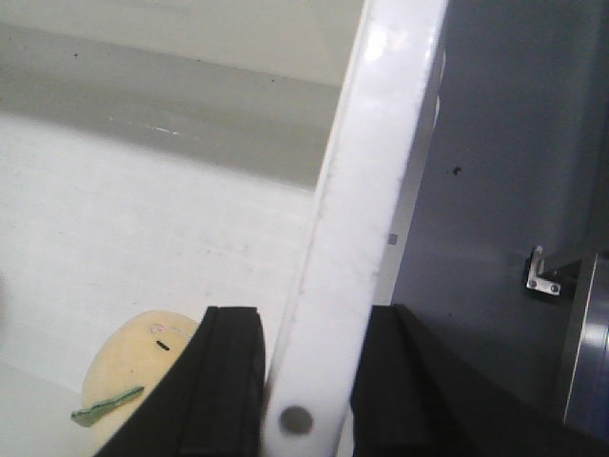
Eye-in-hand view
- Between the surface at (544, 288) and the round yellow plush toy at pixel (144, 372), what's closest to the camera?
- the round yellow plush toy at pixel (144, 372)
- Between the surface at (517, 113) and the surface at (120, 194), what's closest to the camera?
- the surface at (120, 194)
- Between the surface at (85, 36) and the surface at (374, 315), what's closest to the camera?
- the surface at (374, 315)
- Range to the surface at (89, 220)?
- approx. 0.338 meters
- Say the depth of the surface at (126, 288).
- approx. 0.323 meters
